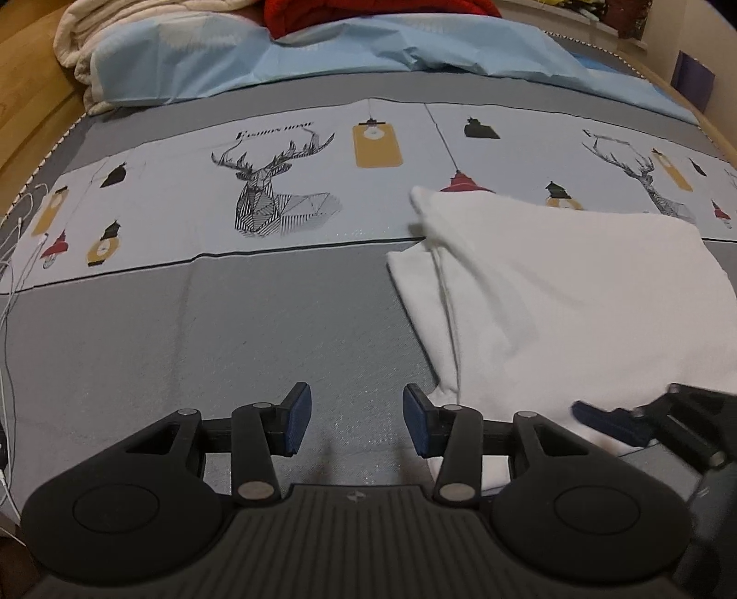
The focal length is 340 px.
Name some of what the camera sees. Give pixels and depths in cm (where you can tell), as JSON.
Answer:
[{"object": "light blue cloth", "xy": [369, 50], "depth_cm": 58.2}, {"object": "red textile", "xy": [338, 8]}, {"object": "grey printed bed sheet", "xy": [230, 322], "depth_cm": 30.7}, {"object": "white garment", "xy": [553, 285], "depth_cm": 29.6}, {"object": "cream blanket", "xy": [92, 42]}]

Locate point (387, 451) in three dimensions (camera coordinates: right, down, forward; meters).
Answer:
(0.020, 0.106, 0.245)

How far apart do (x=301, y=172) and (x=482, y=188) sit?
22.7cm

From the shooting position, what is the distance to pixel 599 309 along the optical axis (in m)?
0.278

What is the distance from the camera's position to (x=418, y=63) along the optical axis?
57.4 centimetres

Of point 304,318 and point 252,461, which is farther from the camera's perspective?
point 304,318

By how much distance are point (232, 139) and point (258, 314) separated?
33.2 centimetres

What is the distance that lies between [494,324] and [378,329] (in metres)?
0.100

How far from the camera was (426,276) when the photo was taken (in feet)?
1.030

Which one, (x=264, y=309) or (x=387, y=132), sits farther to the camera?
(x=387, y=132)

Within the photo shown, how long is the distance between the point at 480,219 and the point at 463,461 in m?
0.314

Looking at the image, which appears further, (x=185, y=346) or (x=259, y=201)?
(x=259, y=201)

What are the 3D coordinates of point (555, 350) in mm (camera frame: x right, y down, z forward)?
(168, 35, 264)

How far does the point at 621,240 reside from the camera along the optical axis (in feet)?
1.062

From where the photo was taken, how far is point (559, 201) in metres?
0.377

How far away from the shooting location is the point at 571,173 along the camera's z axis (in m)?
0.408

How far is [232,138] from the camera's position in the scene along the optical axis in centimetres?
47.1

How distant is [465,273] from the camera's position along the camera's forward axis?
30.6 centimetres
